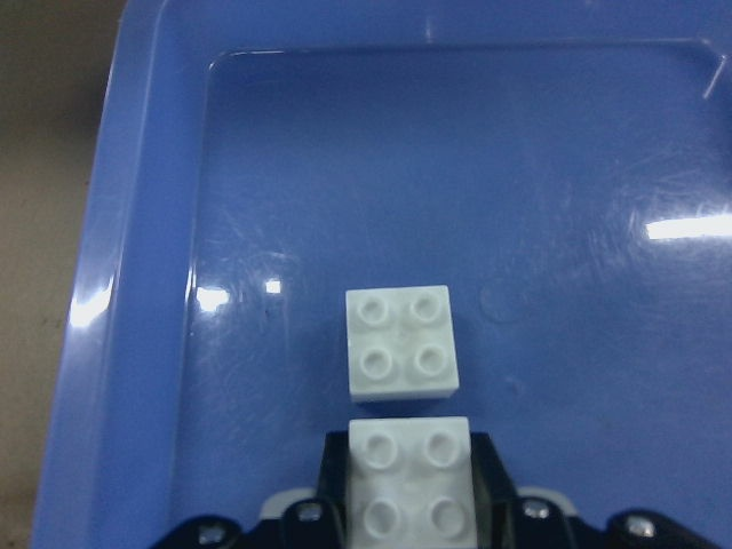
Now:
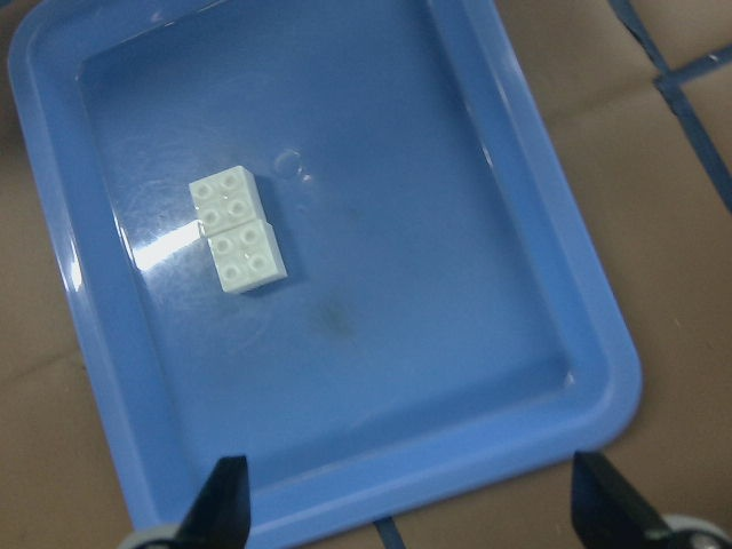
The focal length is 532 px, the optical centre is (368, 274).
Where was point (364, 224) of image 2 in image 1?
[620, 450]
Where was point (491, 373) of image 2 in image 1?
out of view
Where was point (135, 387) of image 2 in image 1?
out of view
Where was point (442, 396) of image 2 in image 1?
out of view
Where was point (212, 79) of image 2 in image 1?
[416, 140]
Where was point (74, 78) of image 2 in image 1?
[208, 68]
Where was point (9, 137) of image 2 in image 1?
[70, 110]
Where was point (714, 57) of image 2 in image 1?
out of view
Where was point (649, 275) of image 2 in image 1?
out of view
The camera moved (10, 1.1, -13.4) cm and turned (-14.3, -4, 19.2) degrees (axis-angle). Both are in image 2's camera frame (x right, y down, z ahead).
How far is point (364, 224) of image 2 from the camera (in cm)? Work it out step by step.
In image 1: (620, 450)
Lens distortion: small
With the camera's turn undone = (620, 450) rotated by (14.3, 4, -19.2) degrees = (681, 220)
Parallax in x = 681 - 364 = 317 px
Pixels from centre = 681 - 368 = 313 px
Depth = (focal length × move right - pixels from centre × move ahead) / parallax = (532 × 10 - 313 × (-13.4)) / 317 = (5320 - (-4194.2)) / 317 = 9514.2 / 317 = 30.0 cm
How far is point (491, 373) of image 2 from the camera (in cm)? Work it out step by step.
In image 1: out of view, so can't triangulate
Estimated depth ≈ 28.5 cm
